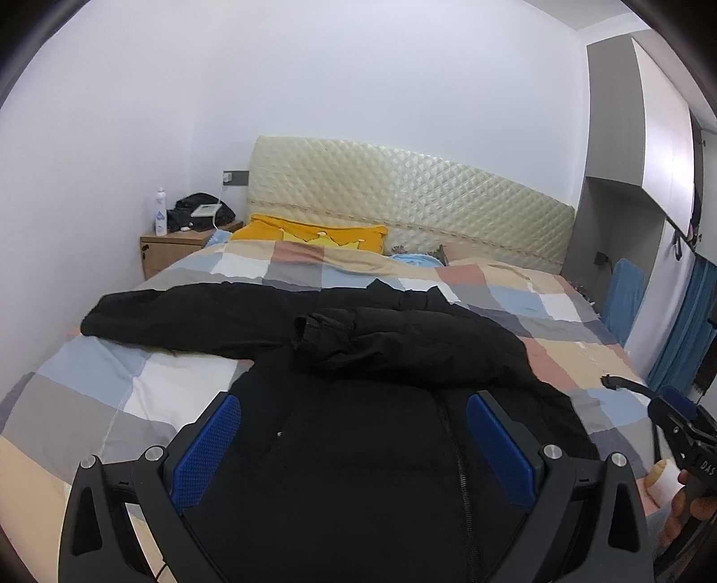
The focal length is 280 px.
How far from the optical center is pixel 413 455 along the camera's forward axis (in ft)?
0.889

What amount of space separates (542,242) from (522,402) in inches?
46.13

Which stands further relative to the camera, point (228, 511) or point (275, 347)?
point (275, 347)

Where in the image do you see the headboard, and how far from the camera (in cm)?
[403, 197], 116.7 cm

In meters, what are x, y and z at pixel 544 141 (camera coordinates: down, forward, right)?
(-0.929, 1.011, 1.040)

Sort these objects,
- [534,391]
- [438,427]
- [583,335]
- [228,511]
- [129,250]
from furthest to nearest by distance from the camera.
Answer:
[129,250] > [583,335] > [534,391] > [438,427] > [228,511]

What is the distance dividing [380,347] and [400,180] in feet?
3.315

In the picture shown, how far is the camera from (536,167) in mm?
1084

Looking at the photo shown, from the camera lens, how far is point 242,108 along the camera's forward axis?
41.73 inches

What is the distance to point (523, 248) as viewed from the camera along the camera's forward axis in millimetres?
1188

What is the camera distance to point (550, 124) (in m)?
0.950

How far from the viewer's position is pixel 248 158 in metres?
1.193

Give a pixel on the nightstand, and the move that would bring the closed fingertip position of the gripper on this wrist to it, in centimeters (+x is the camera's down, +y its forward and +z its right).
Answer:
(179, 251), offset (-29.8, 87.6, -75.5)

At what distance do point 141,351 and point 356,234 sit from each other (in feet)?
2.898

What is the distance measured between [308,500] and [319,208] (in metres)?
1.190

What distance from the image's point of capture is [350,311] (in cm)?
45.7

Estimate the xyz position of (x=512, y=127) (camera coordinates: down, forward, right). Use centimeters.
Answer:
(-95.9, 100.9, 82.7)

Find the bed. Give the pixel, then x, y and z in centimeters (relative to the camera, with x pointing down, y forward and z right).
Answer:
(560, 332), at (7.0, 75.6, 71.9)

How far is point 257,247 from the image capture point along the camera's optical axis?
919 millimetres

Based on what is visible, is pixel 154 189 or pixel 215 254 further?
pixel 154 189
